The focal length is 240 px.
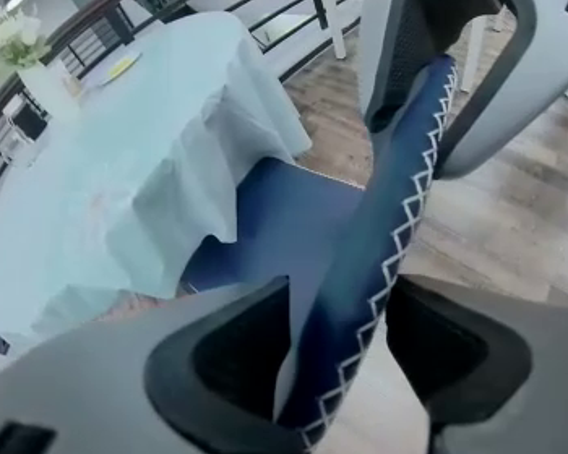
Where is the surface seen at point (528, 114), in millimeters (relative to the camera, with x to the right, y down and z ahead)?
(105, -43, 65)

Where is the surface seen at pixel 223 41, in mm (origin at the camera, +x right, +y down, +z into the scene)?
(-134, -342, 382)

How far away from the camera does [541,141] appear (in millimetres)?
687

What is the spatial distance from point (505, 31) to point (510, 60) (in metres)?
2.171

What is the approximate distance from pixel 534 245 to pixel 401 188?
996 mm

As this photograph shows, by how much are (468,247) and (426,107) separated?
0.877 meters

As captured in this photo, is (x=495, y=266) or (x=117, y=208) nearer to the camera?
(x=117, y=208)

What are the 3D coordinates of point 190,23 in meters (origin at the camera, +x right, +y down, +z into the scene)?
(-0.303, -0.557, 0.545)

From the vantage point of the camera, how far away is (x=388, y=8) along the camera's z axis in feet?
0.258

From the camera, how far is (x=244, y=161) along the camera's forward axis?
422mm

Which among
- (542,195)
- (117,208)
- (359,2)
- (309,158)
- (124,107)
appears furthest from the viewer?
(359,2)

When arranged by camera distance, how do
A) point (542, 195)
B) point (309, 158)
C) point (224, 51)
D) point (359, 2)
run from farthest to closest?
point (359, 2) → point (309, 158) → point (542, 195) → point (224, 51)

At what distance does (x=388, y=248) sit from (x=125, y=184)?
12.29 inches

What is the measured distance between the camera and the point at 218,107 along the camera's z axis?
32.5 cm

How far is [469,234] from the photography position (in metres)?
0.750

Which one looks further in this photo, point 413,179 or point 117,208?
point 117,208

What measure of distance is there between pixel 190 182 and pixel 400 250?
0.299 m

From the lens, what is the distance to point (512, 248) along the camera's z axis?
26.13 inches

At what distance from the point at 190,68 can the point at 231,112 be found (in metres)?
0.133

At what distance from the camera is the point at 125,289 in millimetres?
299

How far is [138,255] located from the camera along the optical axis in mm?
301

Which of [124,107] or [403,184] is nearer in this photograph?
[403,184]

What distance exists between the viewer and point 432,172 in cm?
10.0
